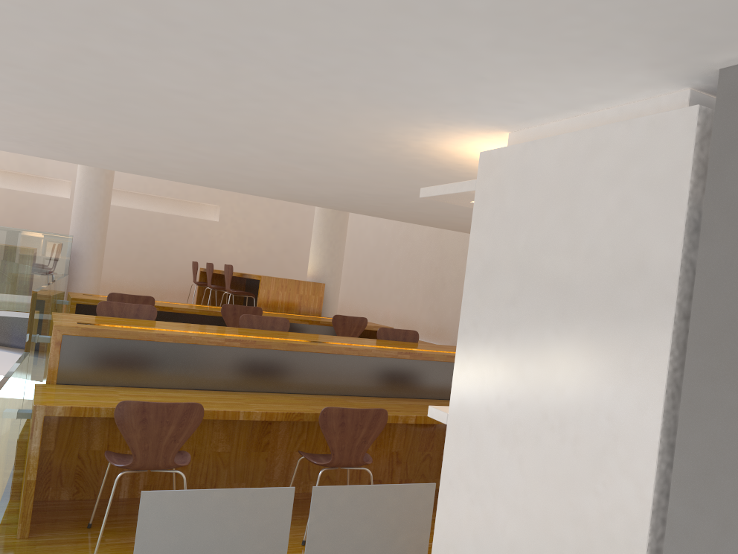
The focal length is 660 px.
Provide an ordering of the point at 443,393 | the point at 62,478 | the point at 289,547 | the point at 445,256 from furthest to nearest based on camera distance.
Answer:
the point at 445,256, the point at 443,393, the point at 62,478, the point at 289,547

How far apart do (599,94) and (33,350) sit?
3613 mm

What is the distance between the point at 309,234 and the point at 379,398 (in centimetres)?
730

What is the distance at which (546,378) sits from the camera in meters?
0.75

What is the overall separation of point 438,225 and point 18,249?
523 centimetres

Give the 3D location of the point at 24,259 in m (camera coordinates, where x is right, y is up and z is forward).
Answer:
(-3.22, 0.16, 6.16)

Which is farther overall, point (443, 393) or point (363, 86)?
point (443, 393)

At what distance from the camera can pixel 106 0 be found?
613 millimetres

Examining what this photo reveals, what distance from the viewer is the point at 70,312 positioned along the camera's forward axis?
18.6 ft

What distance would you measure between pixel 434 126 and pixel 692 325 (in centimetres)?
46

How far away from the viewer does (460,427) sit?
89 cm

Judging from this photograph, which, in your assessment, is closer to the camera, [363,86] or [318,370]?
[363,86]

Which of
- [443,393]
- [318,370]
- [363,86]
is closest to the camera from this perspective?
[363,86]

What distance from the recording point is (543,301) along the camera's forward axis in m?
0.77

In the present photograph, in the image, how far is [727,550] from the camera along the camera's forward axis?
1.76ft

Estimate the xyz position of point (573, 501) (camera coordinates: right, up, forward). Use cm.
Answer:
(22, -24, 69)

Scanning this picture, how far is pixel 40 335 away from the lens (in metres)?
3.78

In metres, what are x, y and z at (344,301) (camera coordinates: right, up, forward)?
(-0.43, -0.43, 11.33)

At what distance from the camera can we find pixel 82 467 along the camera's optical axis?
3524mm

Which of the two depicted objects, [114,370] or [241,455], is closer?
[114,370]

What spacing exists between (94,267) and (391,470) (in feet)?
17.5

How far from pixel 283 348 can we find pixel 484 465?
3276 millimetres

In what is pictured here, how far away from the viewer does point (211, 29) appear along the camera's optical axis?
65 centimetres
